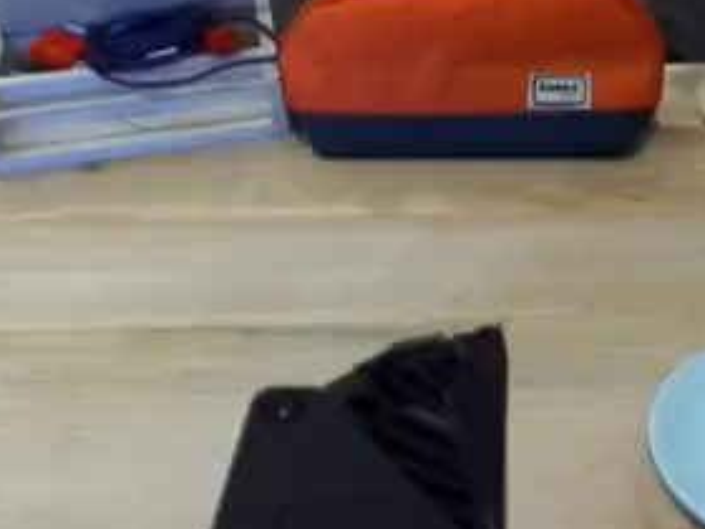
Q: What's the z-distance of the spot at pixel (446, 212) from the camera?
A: Maybe 526 mm.
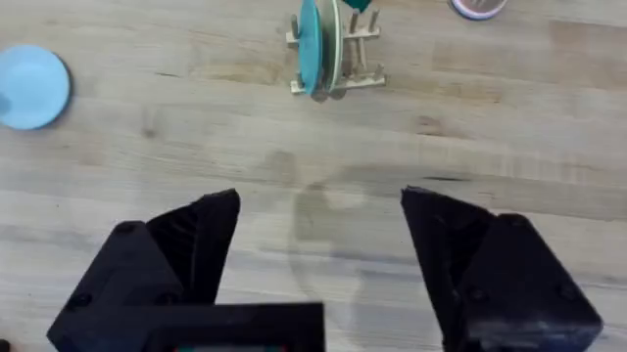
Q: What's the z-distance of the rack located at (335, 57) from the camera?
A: Maybe 385 mm.
